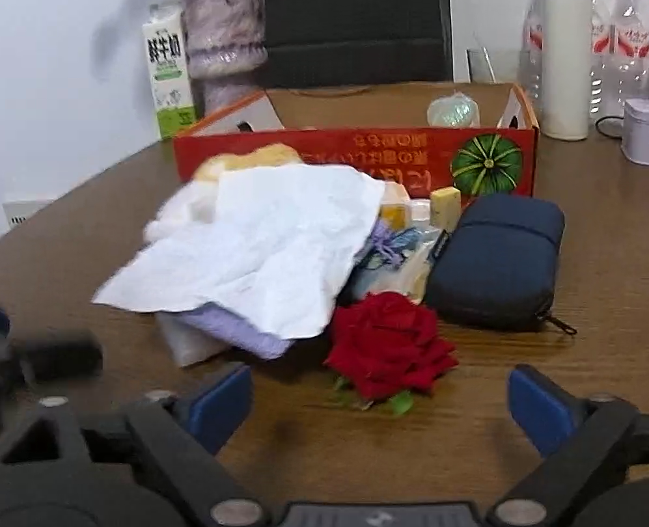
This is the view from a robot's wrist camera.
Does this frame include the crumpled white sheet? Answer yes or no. yes
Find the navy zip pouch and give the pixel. [500, 265]
